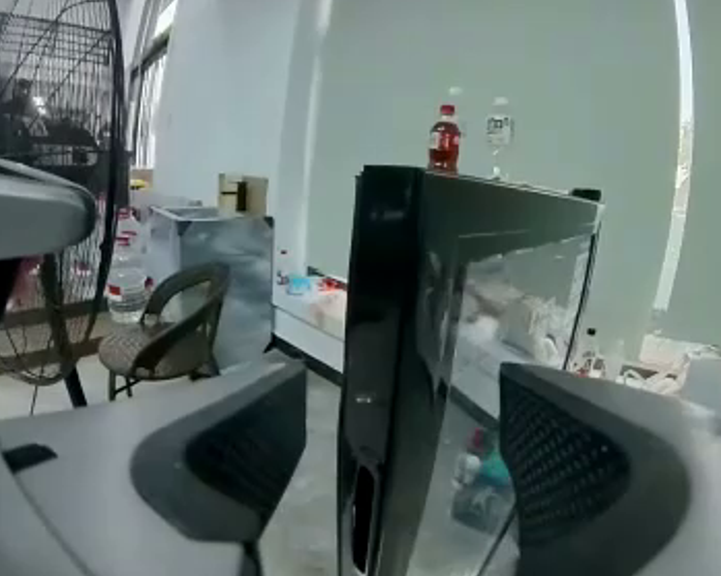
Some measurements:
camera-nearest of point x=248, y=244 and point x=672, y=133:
point x=672, y=133
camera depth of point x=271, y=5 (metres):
1.40
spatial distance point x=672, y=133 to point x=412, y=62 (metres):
1.12
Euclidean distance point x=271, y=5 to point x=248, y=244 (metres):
1.47
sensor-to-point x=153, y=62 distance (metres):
3.69
